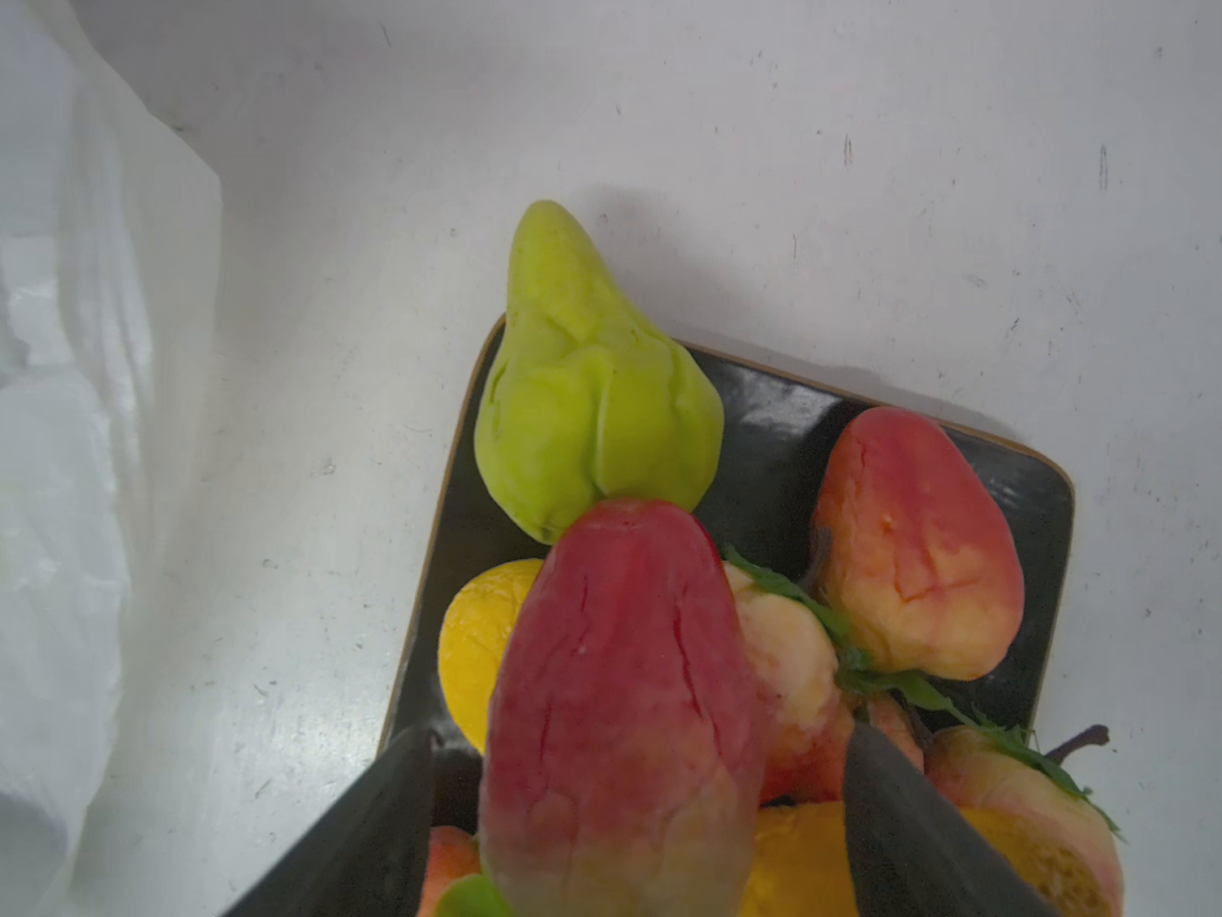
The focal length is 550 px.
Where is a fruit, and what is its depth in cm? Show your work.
Pixel: (914, 550)
Opposite edges: (915, 669), (923, 416)
Span in pixels = sqrt((923 - 915)**2 + (669 - 416)**2) = 253 px
True span ~ 6.8 cm
Distance from the camera = focal length * true span / span in pixels = 550 * 6.8 / 253 = 14.8 cm
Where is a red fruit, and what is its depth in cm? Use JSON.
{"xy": [623, 702], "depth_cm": 8.7}
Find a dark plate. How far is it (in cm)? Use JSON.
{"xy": [770, 441], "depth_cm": 18.3}
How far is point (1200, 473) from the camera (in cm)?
19.6
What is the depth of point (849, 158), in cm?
20.5
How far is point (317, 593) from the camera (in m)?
0.190
